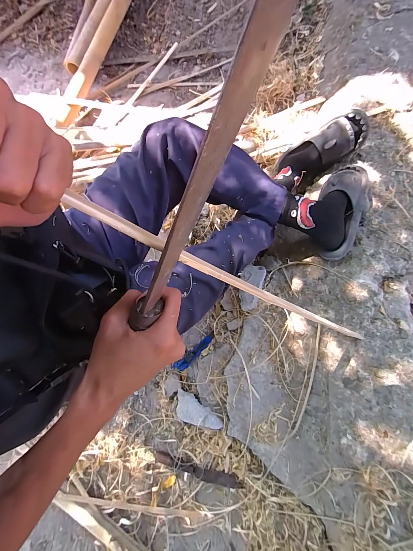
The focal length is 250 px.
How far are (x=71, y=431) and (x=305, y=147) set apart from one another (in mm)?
951

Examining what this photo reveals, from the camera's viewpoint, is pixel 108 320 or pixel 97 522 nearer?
pixel 108 320

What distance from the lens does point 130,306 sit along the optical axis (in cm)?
26.2

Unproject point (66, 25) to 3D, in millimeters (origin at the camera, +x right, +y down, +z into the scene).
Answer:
(-759, -1352, 1232)

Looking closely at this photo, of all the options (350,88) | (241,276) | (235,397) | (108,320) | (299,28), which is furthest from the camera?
(299,28)

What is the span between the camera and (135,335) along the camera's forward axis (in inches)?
9.41

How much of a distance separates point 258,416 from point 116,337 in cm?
57.6

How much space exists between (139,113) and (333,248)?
928mm

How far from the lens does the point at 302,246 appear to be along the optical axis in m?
0.782

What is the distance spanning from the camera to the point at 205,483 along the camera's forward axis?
0.722m

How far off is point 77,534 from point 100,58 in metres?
1.820

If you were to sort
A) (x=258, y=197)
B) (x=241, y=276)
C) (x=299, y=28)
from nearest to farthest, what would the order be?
(x=258, y=197), (x=241, y=276), (x=299, y=28)

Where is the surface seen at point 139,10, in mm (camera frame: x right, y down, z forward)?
(-357, -1407, 1210)

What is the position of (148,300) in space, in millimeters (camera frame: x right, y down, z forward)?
(-54, 22, 228)

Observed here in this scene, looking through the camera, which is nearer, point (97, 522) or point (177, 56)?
point (97, 522)

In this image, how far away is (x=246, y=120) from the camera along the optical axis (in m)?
1.010

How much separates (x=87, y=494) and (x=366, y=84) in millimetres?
1579

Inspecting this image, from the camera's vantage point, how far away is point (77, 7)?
124.8 cm

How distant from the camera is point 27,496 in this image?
24.9 cm

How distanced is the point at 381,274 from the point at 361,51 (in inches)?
33.83

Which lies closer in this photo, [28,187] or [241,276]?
[28,187]

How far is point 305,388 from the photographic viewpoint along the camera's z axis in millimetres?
675

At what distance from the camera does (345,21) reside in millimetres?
926
